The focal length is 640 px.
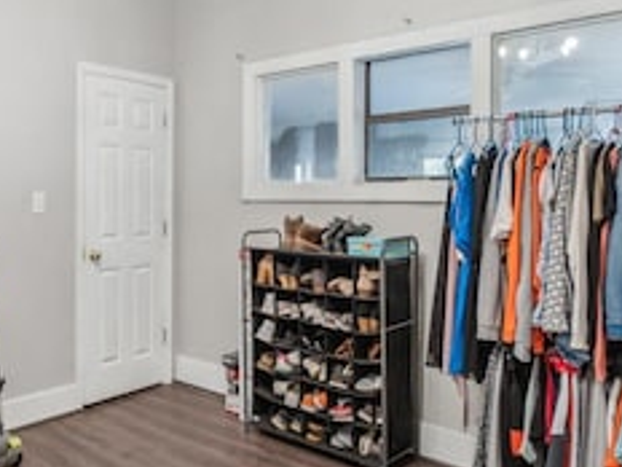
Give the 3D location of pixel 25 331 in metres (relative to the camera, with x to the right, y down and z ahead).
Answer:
(-1.61, 0.57, 3.35)

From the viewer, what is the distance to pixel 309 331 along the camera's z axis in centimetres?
357

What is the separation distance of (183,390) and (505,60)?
2.66m

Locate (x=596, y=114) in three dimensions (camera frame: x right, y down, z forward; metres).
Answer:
(1.05, -0.49, 3.04)

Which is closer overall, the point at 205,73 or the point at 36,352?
the point at 36,352

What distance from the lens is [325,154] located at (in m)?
4.01

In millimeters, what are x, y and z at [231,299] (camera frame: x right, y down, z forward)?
(-555, 420, 4180)

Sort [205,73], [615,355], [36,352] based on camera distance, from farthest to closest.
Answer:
[205,73] > [36,352] > [615,355]

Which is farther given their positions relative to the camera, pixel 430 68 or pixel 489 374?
pixel 430 68

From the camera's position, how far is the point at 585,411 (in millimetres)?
2721

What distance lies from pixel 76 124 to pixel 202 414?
1.89 metres

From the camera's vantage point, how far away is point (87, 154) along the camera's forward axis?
367 cm

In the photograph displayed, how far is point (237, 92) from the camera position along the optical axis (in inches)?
162

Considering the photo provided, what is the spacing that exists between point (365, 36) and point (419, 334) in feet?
5.22

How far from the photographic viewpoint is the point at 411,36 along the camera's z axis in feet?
11.6

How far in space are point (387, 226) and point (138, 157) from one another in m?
1.59

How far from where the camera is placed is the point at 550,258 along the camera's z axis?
2.69 metres

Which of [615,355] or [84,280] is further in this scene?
[84,280]

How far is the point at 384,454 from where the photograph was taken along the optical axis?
323 centimetres

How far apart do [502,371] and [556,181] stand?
2.51 feet

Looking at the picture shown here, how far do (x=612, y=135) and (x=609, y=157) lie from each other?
0.17 m

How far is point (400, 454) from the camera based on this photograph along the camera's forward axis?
342 centimetres

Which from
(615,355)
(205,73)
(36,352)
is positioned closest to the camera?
(615,355)
